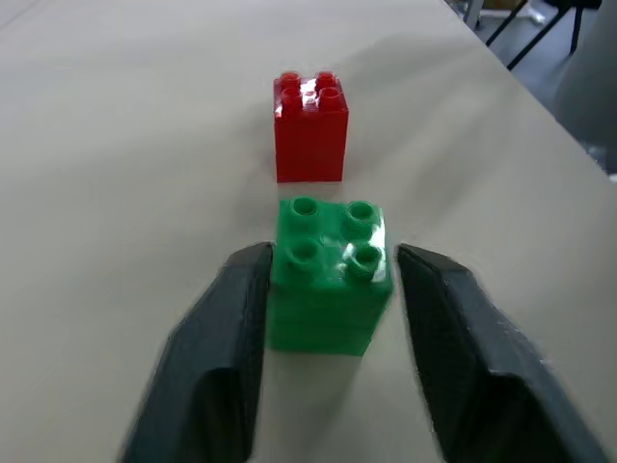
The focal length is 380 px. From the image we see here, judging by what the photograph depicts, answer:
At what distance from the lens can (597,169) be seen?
0.20 meters

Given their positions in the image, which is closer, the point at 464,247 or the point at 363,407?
the point at 363,407

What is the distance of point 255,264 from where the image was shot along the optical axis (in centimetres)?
8.5

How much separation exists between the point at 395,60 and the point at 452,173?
134 millimetres

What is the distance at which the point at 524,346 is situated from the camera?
6.2cm

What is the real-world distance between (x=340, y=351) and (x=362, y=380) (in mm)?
10

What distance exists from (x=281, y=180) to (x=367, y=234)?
8.6cm

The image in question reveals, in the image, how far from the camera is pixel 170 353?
64 millimetres

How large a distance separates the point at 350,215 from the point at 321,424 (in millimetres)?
58

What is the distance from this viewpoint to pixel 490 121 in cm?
22.4

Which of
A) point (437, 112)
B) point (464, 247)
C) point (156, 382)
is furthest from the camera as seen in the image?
point (437, 112)

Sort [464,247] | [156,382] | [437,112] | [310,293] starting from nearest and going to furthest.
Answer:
[156,382] → [310,293] → [464,247] → [437,112]

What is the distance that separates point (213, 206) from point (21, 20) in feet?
1.05

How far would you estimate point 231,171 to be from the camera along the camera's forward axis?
0.19m

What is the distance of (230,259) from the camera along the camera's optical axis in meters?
0.09

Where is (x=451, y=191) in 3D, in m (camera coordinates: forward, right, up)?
(0.179, 0.067, 0.020)

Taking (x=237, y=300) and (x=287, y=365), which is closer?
(x=237, y=300)

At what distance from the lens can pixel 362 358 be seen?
4.46 inches

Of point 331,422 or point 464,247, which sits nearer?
point 331,422

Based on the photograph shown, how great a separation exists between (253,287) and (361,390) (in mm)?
53

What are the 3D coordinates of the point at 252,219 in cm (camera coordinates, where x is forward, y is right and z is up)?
(16.5, -2.4, 0.6)

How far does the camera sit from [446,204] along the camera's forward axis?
173 millimetres

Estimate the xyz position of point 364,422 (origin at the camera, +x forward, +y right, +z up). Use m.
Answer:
(0.103, 0.015, -0.052)
